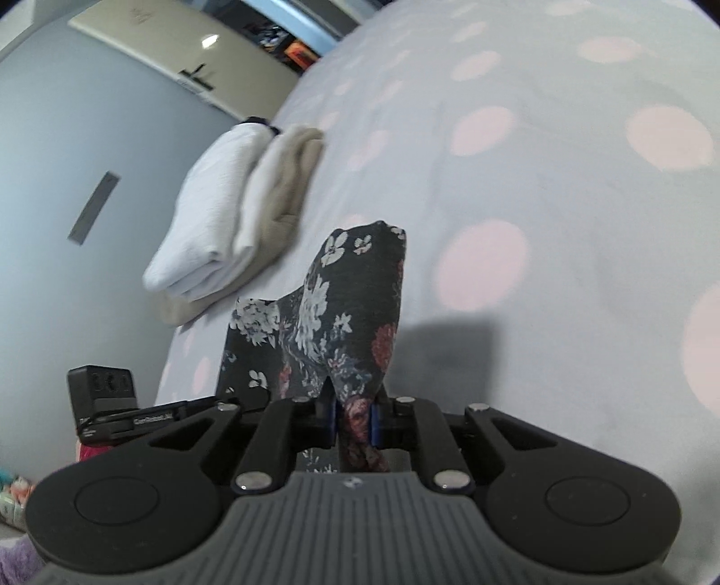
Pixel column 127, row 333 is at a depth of 137.7 centimeters.
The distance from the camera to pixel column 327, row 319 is 11.5 centimeters.
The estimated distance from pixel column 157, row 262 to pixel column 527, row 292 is 50.5 centimeters.
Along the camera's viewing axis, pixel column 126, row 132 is 139.3 centimeters out.
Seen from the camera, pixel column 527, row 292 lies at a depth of 18.5 centimeters.
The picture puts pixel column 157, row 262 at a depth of 46.9 centimeters.
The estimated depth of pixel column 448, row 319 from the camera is 22.2 centimeters.
